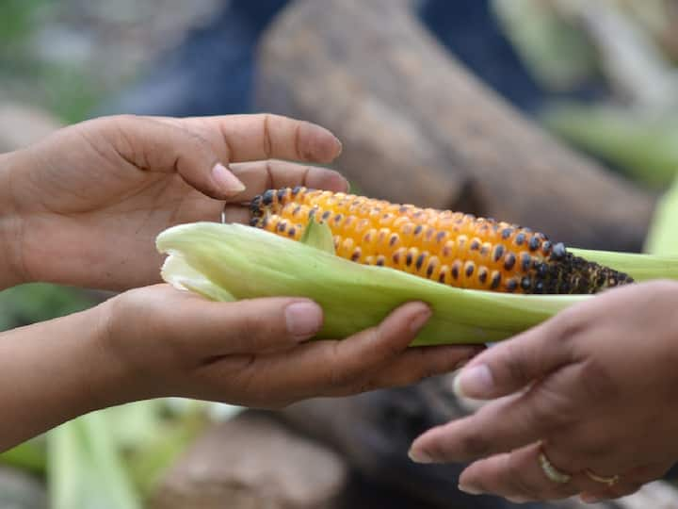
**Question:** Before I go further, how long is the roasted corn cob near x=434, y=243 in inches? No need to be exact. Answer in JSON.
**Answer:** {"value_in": 7}

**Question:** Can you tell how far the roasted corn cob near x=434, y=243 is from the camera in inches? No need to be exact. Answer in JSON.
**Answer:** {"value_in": 24}

